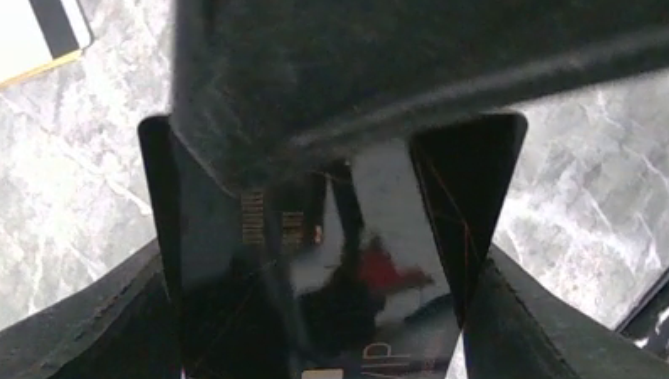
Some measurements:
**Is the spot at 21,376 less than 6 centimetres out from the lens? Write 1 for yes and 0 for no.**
0

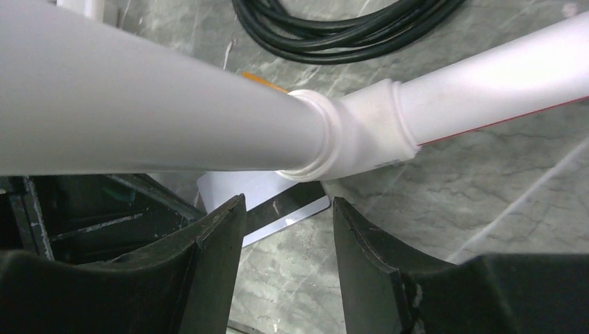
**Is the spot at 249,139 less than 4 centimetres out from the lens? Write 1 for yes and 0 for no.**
0

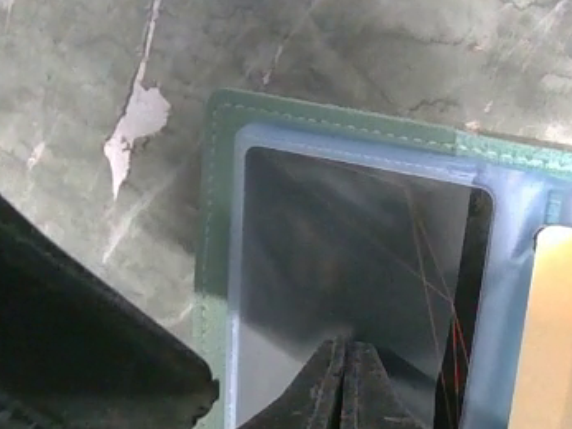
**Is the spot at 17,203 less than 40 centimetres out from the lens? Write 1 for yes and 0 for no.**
1

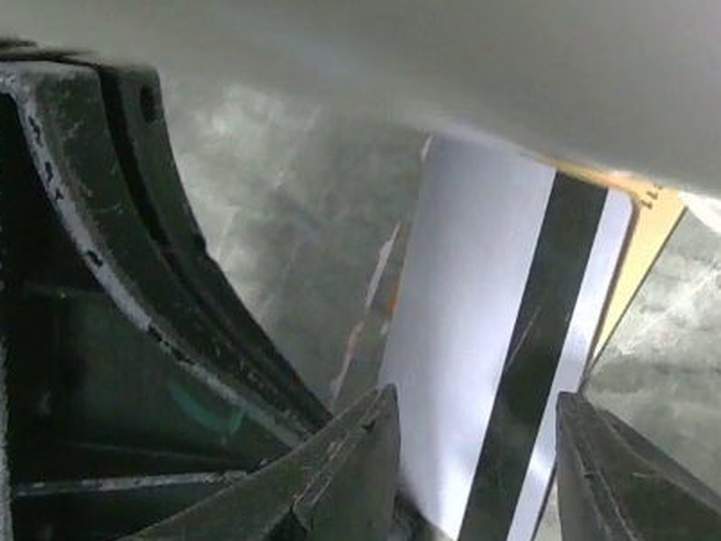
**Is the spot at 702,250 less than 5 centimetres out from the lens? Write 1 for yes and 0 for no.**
0

